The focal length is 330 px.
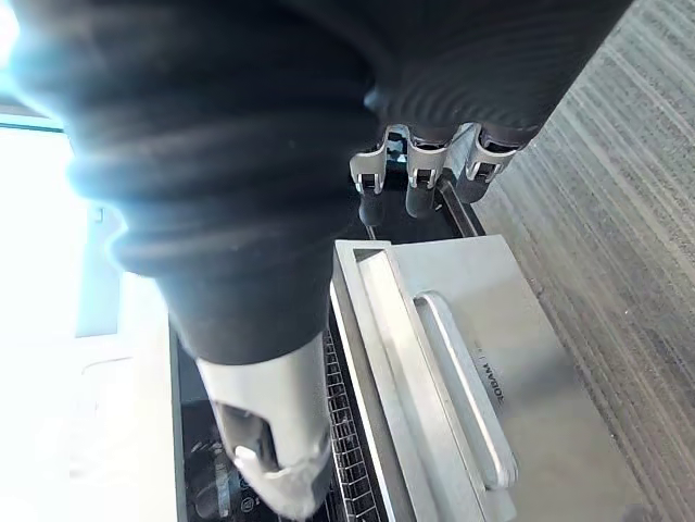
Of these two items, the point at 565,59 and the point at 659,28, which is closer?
the point at 565,59

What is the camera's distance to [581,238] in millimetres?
711

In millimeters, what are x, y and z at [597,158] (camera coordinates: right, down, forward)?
(527, -239, 667)

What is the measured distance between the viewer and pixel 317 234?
0.059 m

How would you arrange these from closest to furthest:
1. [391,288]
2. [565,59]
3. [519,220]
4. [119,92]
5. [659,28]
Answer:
1. [119,92]
2. [565,59]
3. [391,288]
4. [659,28]
5. [519,220]

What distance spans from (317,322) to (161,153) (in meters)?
0.040

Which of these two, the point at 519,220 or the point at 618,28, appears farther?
the point at 519,220

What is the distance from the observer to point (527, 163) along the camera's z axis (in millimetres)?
798

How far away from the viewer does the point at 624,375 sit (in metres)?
0.663

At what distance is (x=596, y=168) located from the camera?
67.1 centimetres

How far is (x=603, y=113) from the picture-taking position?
64.8 cm

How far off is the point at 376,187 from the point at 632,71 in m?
0.766

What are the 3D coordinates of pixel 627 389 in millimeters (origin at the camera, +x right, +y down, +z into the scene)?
(584, 233, 662)

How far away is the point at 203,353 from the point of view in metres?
0.063

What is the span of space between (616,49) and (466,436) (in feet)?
2.582

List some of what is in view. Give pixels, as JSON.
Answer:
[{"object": "handle", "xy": [467, 381]}]

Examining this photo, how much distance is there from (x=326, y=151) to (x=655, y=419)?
0.884m

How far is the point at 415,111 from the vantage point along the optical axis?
0.252 feet
